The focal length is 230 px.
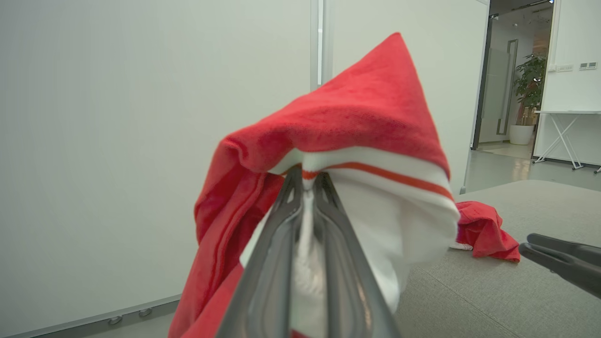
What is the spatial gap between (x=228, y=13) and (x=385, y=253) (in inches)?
29.89

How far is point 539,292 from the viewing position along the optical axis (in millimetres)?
370

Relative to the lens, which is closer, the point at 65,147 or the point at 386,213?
the point at 386,213

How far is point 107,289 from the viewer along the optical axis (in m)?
0.644

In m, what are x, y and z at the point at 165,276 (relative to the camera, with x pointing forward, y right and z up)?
(0.711, -0.426, -0.362)

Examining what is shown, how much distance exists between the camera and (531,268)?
16.60 inches

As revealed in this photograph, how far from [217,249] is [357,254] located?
69 millimetres

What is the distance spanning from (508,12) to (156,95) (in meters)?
5.412

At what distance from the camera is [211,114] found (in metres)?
0.682

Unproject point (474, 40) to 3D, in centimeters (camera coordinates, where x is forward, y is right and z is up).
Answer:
(112.5, 87.7, 61.8)

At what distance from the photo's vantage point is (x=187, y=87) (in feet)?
2.098

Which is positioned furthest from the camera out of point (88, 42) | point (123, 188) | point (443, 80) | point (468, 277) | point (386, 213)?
point (443, 80)

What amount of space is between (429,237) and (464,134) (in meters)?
1.424

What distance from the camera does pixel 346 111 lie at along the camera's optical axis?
0.257ft

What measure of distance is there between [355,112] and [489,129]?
5.264 metres

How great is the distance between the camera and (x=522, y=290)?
0.378 m

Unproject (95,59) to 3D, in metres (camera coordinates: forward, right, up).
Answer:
(0.537, -0.502, 0.250)

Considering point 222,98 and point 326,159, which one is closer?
point 326,159

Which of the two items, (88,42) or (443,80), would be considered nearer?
(88,42)

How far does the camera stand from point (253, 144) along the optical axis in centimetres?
8.2

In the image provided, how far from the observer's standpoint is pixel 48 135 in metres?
0.525

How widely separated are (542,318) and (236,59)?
866 mm

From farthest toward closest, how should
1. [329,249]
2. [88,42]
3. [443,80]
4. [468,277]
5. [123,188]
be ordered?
[443,80] → [123,188] → [88,42] → [468,277] → [329,249]
